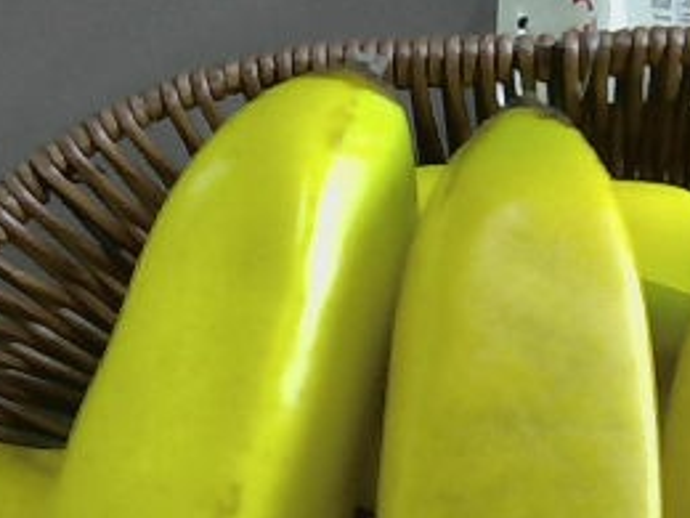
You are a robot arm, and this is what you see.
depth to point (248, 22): 0.286 m
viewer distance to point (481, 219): 0.166 m
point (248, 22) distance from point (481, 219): 0.136 m
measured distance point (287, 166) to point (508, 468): 0.054 m
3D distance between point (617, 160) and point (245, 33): 0.095 m
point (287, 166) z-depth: 0.176 m
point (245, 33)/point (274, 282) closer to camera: point (274, 282)
